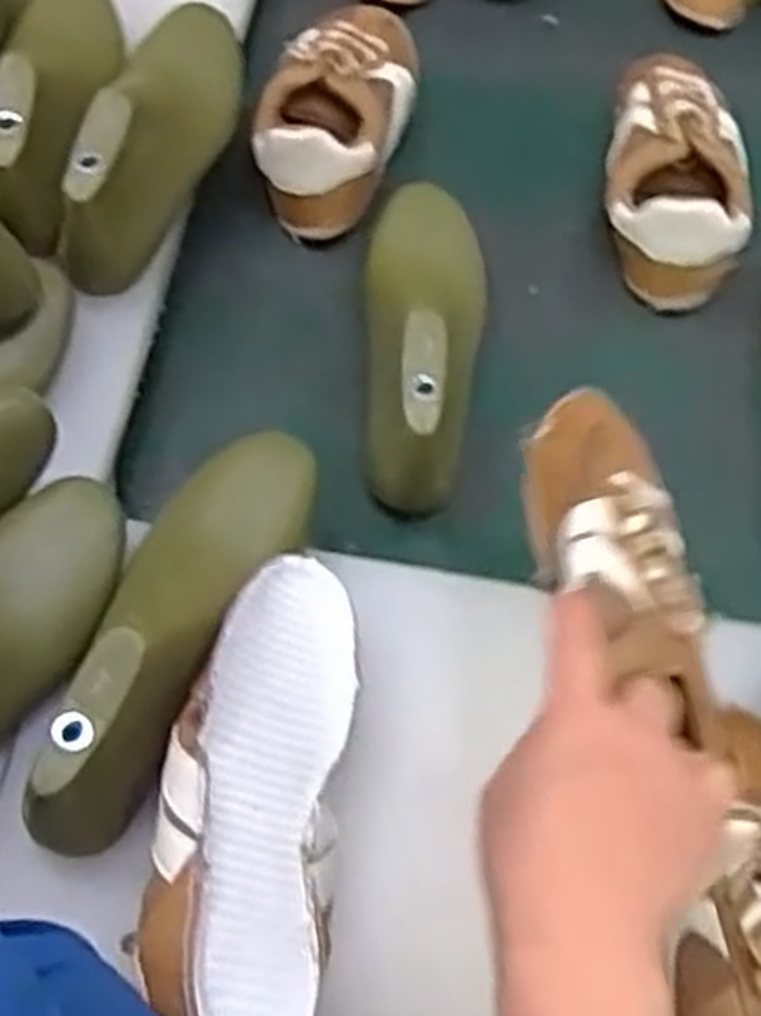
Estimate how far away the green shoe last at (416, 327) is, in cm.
73.7
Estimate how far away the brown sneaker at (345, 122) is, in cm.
84.7
